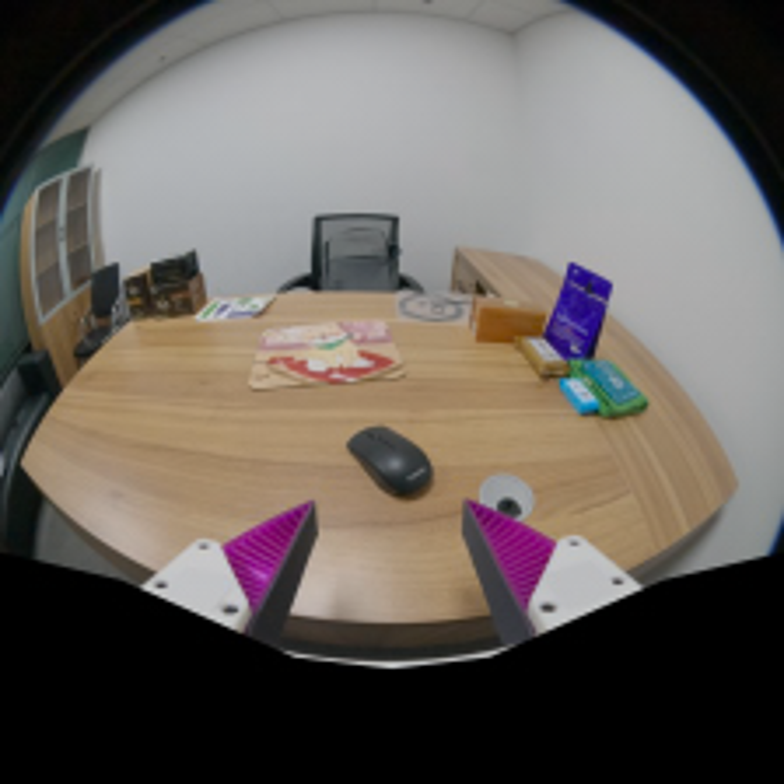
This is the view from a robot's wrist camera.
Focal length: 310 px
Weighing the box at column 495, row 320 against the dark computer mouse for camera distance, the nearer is the dark computer mouse.
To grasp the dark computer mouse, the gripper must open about 54 mm.
